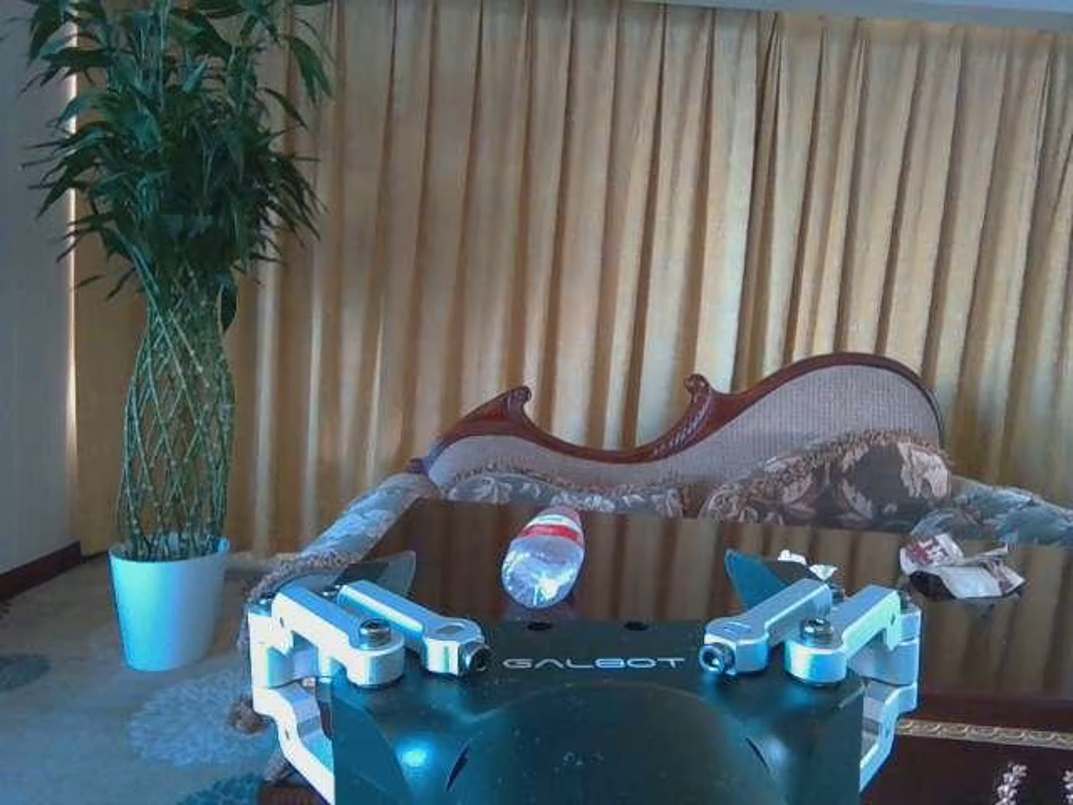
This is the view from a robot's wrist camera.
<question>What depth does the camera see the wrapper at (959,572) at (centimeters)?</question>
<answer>approx. 73.4 centimeters</answer>
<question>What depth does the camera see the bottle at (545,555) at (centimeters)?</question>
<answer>approx. 59.8 centimeters</answer>
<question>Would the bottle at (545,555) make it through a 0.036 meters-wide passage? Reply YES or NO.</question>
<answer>NO</answer>
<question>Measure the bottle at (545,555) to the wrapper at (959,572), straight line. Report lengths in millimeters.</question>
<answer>approx. 486 millimeters</answer>
